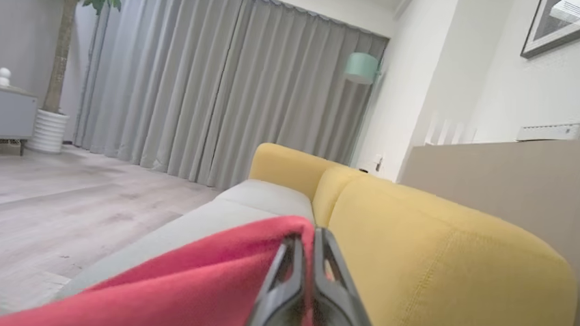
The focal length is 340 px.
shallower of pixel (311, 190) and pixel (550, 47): Pixel (550, 47).
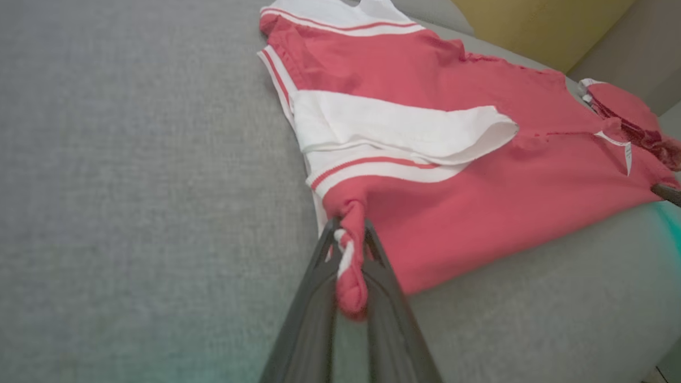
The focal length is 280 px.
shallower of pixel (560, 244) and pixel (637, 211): Pixel (560, 244).
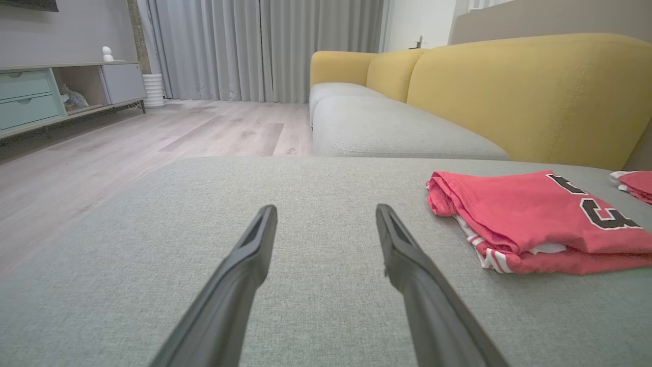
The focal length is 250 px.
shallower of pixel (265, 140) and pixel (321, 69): Pixel (265, 140).
